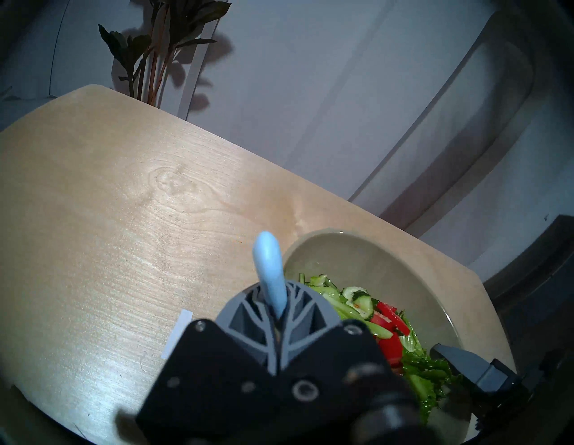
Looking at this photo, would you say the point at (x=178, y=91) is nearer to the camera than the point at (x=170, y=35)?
no
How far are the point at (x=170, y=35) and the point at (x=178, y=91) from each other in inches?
12.6 inches
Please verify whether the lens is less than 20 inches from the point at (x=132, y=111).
yes
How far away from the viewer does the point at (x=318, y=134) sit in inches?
55.3 inches
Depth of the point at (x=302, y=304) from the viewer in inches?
4.0 inches
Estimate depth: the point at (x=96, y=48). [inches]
40.1 inches
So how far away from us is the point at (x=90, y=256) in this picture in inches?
6.8 inches
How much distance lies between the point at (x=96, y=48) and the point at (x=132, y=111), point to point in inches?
57.4 inches
